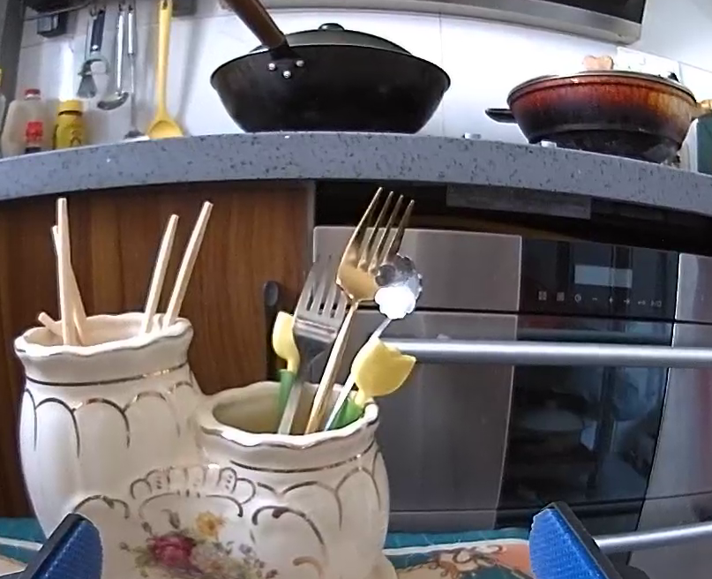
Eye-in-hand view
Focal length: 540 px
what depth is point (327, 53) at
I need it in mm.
646 millimeters.
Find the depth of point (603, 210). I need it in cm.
63.2 centimeters.
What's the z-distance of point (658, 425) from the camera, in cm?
53.4 centimeters.
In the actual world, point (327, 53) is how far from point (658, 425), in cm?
59.3 centimeters.
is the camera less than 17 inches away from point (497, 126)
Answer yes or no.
No.
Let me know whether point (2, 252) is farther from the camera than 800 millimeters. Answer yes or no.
No.
